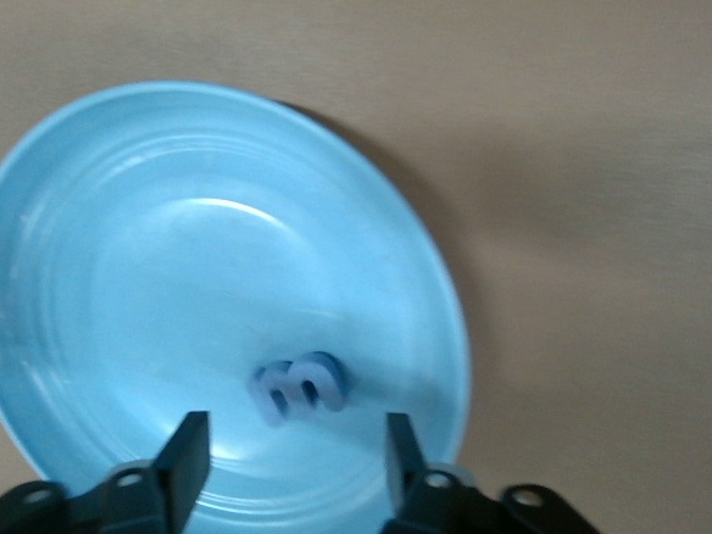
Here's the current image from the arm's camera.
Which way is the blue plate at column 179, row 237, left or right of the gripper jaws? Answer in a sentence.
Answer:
The blue plate at column 179, row 237 lies to the gripper's left.
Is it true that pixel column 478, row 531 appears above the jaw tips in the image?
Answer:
No.
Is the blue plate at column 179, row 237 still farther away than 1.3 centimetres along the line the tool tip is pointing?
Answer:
Yes
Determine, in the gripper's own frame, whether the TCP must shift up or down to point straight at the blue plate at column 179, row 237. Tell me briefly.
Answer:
Move up.
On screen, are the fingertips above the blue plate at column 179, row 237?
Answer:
No.
